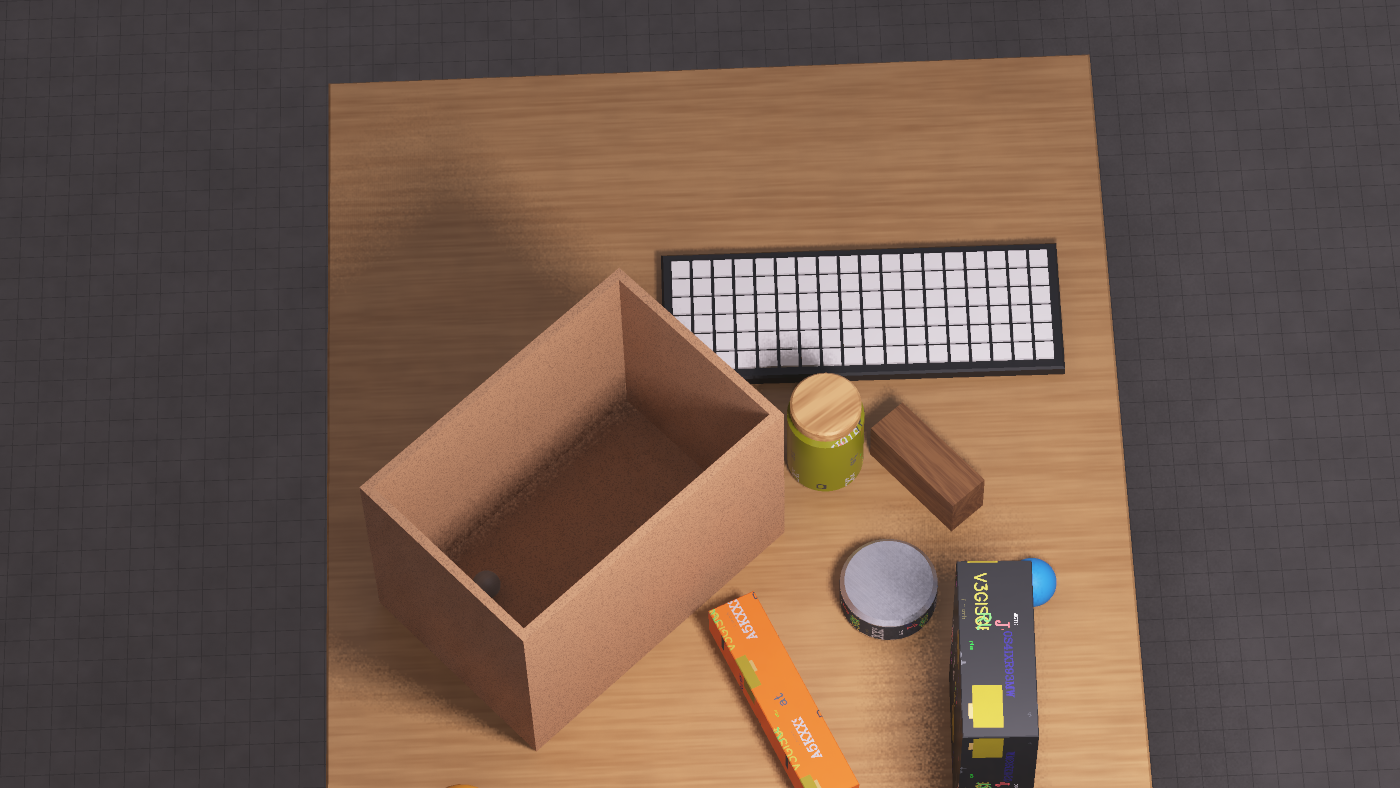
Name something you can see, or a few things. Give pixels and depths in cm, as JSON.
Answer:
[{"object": "ball", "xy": [488, 582], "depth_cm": 417.2}, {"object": "box", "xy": [993, 676], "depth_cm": 390.4}]

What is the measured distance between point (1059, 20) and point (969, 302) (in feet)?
4.265

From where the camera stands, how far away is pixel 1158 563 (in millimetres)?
5213

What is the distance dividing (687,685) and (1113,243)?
1406mm

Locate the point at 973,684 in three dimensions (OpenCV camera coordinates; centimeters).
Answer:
(22.2, 23.6, 390.1)

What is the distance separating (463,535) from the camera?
13.814 ft

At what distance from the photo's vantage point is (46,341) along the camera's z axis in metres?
5.370

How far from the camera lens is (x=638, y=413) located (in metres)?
4.276

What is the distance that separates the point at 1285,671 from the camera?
16.892 feet

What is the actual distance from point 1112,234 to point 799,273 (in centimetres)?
114.9

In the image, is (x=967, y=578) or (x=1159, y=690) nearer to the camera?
(x=967, y=578)

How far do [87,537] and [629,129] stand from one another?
1.104 m

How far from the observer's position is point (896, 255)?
14.212 feet

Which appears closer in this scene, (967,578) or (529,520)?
(967,578)

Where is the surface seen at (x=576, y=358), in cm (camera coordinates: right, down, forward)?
(-10.6, -3.1, 413.6)

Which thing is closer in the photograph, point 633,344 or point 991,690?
point 991,690

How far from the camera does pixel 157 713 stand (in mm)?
5149

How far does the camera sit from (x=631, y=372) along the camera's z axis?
13.856 ft
